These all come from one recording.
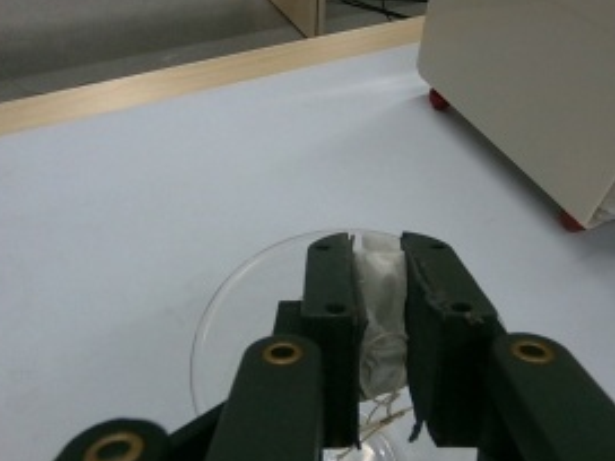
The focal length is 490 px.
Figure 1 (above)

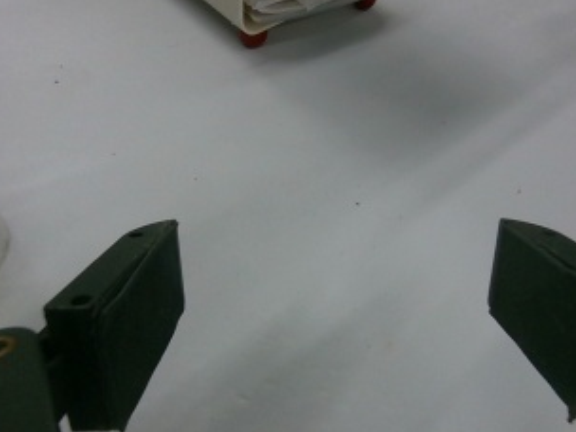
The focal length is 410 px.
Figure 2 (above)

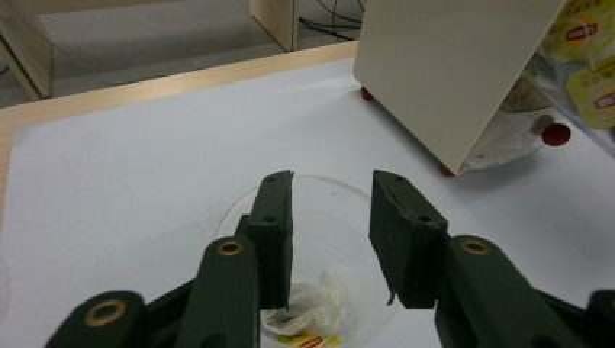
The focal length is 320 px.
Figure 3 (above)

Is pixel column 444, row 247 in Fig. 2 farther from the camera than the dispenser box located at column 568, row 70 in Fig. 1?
No

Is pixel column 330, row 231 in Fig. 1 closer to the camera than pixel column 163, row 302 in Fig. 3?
No

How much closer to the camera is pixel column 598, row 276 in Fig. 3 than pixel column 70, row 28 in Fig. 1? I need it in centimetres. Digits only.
155.7

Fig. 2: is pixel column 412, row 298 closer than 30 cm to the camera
Yes

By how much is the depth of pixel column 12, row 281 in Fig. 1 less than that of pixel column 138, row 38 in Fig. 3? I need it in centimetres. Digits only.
151.3

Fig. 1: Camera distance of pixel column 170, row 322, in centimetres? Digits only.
21.9

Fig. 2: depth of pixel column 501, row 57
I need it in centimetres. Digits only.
25.7

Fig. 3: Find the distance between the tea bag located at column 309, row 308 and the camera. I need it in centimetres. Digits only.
16.4

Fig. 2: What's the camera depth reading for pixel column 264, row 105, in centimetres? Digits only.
21.0

